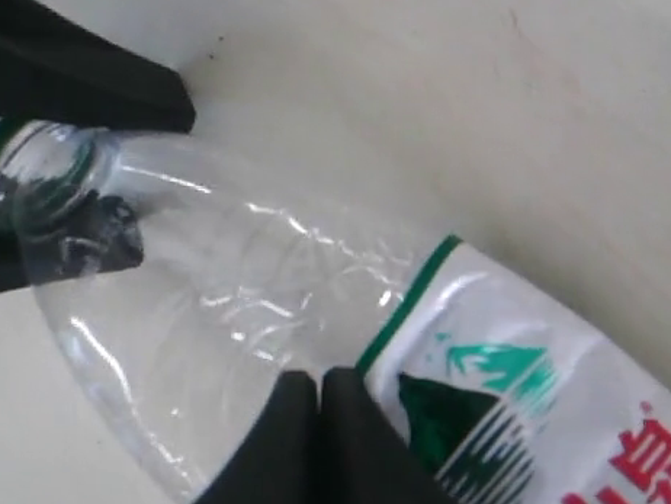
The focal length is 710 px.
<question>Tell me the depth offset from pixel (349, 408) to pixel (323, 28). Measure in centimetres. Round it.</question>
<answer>Pixel (323, 28) is 4 cm farther back.</answer>
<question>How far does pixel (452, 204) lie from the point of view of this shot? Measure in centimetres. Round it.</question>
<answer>14 cm or so.</answer>
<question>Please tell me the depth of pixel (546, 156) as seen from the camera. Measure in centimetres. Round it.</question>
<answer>13 cm.</answer>
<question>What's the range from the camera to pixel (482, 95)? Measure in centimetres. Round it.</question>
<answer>Looks like 13 cm.</answer>
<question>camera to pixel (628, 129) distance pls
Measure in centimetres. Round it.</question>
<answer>Around 12 cm.</answer>
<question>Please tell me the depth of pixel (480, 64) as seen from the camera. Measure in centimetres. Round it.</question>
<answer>The camera is 13 cm from pixel (480, 64).</answer>
